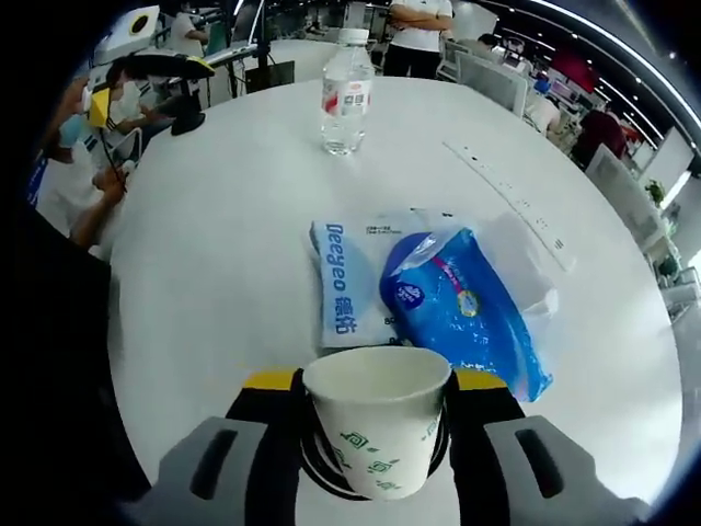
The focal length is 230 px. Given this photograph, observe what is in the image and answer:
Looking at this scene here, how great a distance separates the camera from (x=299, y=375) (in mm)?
92

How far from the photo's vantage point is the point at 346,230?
0.197 metres

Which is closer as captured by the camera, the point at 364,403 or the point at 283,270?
the point at 364,403

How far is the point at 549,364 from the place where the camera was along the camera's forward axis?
0.589ft

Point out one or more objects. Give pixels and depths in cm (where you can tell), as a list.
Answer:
- blue wipes pack (466, 318): 14.2 cm
- paper cup (379, 430): 7.4 cm
- white Deeyeo pack (342, 287): 17.6 cm
- black coaster (329, 466)
- water bottle (346, 92)
- office table (208, 274): 18.7 cm

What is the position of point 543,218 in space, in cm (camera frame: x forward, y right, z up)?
(29.9, 28.7, 8.0)

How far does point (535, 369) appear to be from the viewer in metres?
0.113

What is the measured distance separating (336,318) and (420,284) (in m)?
0.065

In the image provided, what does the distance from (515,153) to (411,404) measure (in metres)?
0.554

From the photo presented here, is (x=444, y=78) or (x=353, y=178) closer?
(x=353, y=178)

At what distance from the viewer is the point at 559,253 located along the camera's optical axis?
26.4cm

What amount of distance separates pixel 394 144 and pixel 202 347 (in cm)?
36.9

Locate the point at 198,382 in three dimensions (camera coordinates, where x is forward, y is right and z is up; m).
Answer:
(0.137, -0.144, -0.098)

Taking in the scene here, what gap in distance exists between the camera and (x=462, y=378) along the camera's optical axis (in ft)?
0.280

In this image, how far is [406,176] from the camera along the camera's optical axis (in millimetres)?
288

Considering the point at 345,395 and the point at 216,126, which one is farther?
the point at 216,126

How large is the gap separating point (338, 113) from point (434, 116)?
30.1cm

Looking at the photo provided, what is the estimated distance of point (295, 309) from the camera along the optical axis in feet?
0.604
